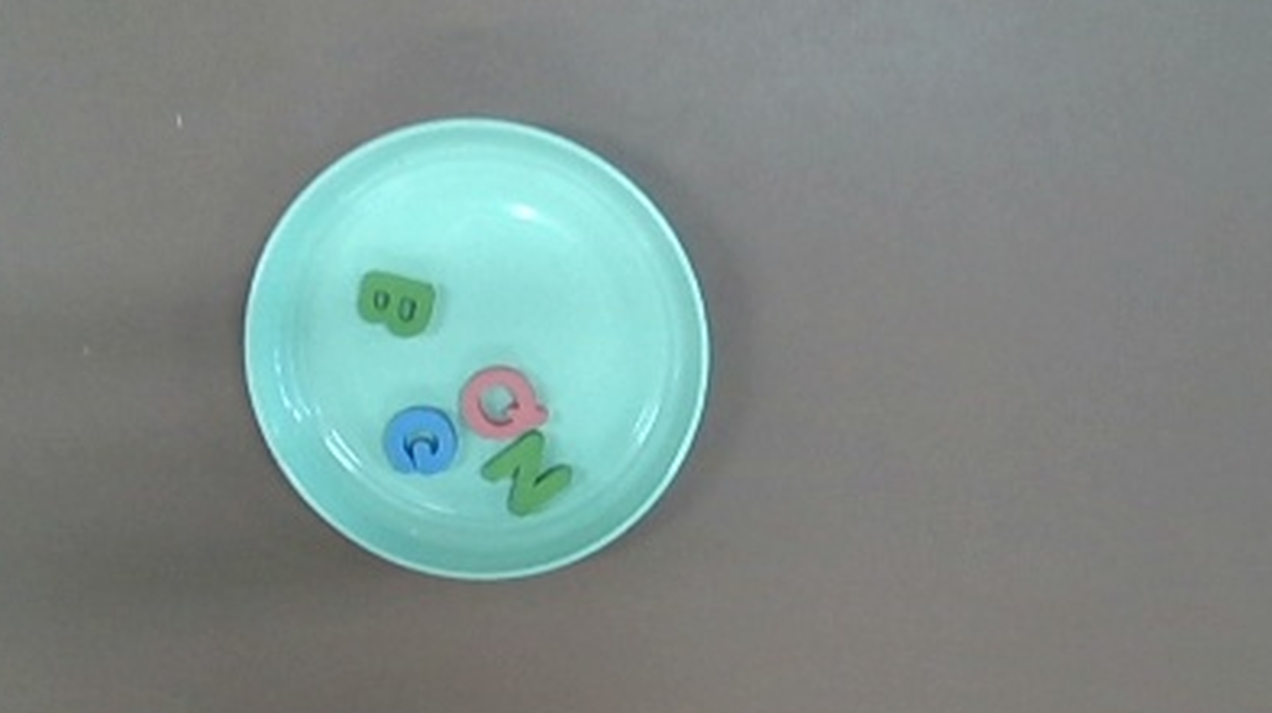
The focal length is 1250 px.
Determine whether the mint green plate seen at 456,250 is narrower than 310 mm. (yes/no)
Answer:
yes
Say the depth of the mint green plate seen at 456,250. A rough figure will do. Tell me briefly.
Answer:
Approximately 542 mm.
